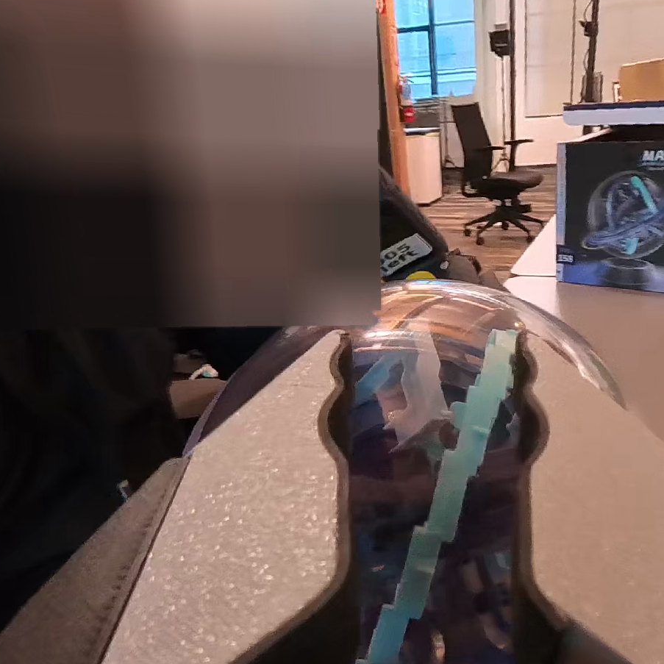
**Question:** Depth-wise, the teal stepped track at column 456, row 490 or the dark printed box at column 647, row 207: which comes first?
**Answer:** The teal stepped track

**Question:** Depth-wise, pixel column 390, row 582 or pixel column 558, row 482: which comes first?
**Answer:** Pixel column 558, row 482

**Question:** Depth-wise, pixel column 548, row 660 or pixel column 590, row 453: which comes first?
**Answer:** Pixel column 548, row 660

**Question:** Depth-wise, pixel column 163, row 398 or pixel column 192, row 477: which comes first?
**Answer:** Pixel column 192, row 477

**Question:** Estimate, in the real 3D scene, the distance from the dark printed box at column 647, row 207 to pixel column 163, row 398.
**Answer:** 0.533 m

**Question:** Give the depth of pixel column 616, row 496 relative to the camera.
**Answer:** 0.078 m

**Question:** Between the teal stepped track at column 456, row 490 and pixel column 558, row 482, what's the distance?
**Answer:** 0.052 m

